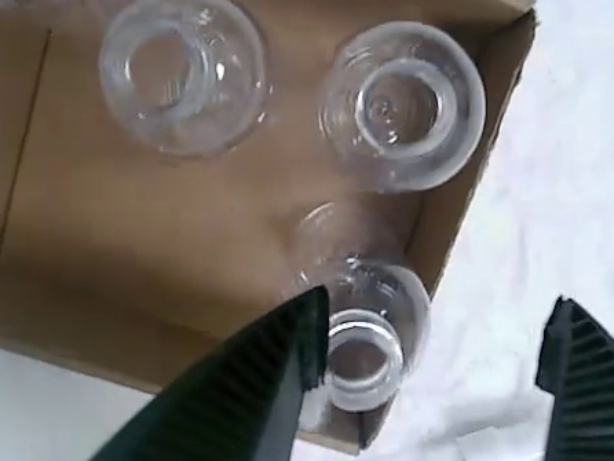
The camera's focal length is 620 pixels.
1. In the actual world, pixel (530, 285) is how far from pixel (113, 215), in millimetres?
175
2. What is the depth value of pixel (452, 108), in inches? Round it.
5
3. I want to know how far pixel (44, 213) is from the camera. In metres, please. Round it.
0.26
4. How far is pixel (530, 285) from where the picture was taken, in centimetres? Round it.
26
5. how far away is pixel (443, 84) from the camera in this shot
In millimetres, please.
135
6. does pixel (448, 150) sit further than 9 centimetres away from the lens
yep
